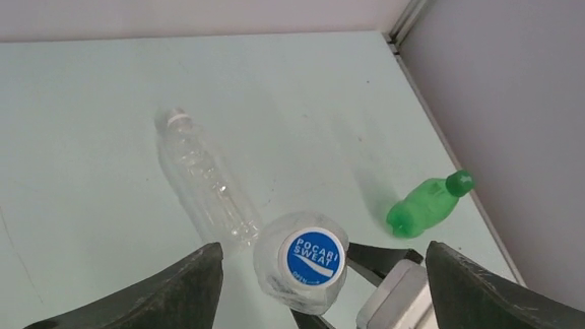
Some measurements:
For a vector drawn from the green cap @ 462,180 to the blue-and-white cap @ 313,256 in image coordinates, does its horizontal component point right or left?

Left.

Is a rightward sweep from the image centre the one that risks meeting the green cap @ 462,180?

Yes.

If a caption for this image read 'the blue-and-white cap @ 313,256 is on the right, the green bottle @ 425,207 is on the left', would the caption contain an error?

Yes.

Suppose we store range-from-camera for the blue-and-white cap @ 313,256 and the green cap @ 462,180. Which gets the maximum of the two ranges, the blue-and-white cap @ 313,256 or the green cap @ 462,180?

The green cap.

